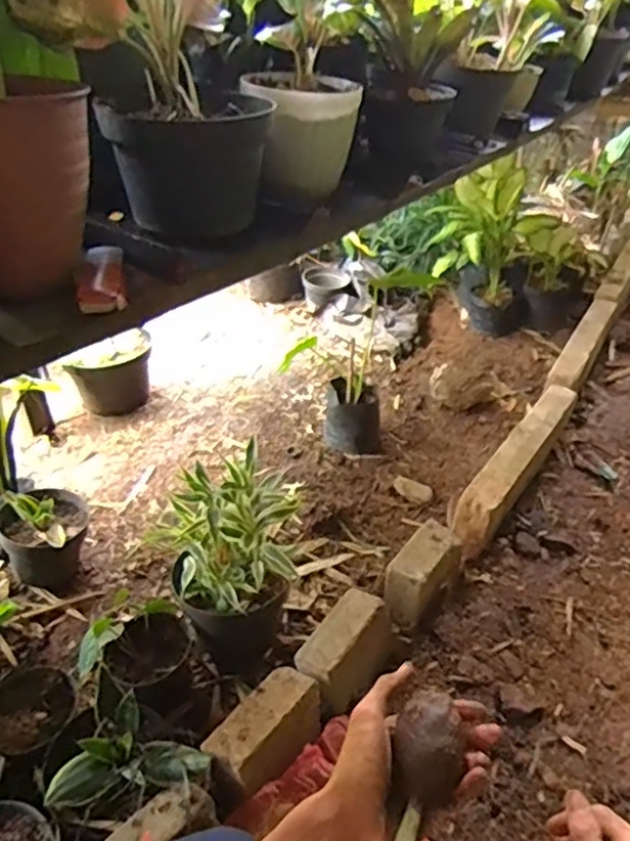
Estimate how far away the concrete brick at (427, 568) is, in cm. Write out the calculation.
Edges: (452, 533), (390, 615)
Physical size ≈ 20.2 cm
Size in the image = √((452 − 390)² + (615 − 533)²) = 103 px
Focal length ≈ 640 px
Depth = focal length × physical size / size in the image = 640 × 20.2 / 103 = 125.5 cm
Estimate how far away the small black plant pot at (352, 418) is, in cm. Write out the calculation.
Edges: (343, 377), (344, 454)
Physical size ≈ 20.5 cm
Size in the image = √((344 − 343)² + (454 − 377)²) = 77 px
Depth = focal length × physical size / size in the image = 640 × 20.5 / 77 = 170.4 cm
